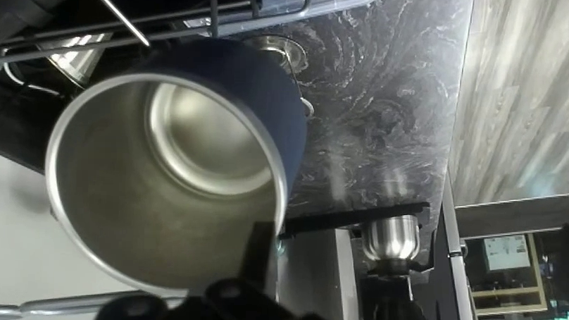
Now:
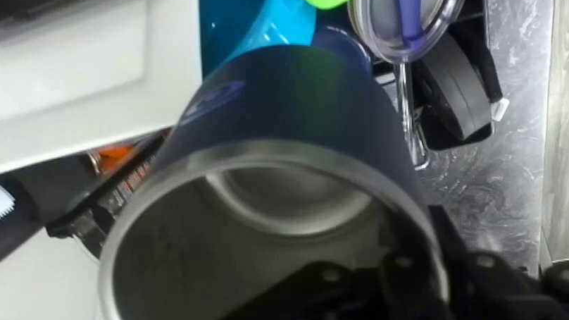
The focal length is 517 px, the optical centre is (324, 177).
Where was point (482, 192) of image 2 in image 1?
[390, 108]
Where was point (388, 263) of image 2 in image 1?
on the gripper
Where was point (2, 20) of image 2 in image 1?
out of view
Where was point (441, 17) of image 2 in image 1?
out of view
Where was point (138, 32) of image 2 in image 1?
out of view
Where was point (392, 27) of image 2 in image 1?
out of view
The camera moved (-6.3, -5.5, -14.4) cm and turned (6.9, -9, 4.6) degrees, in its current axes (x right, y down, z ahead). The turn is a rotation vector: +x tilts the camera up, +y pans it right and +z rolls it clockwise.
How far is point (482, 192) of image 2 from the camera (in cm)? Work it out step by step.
Same point in image 1: (390, 108)
Lens distortion: small
With the camera's turn undone = (390, 108) rotated by (-6.9, 9, -4.6) degrees = (470, 161)
Disparity in y = 161 - 192 = -31 px
Pixels from centre = 161 - 177 = -16 px
Depth = (focal length × move down - pixels from centre × move ahead) / disparity = (517 × (-5.5) - (-16) × (-14.4)) / (-31) = (-2843.5 - 230.4) / (-31) = -3073.9 / (-31) = 99.2 cm
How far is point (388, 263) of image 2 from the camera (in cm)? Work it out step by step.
Same point in image 1: it moves with the camera, so can't triangulate
Estimated depth ≈ 12.8 cm
